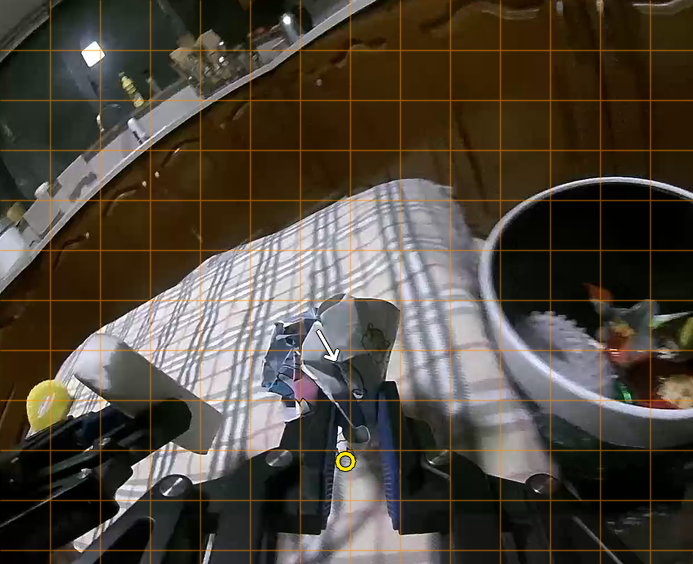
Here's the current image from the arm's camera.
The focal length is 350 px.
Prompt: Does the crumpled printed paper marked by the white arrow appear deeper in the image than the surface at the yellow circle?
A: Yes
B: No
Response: B

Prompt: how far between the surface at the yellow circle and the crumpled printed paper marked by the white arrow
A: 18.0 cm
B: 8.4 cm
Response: B

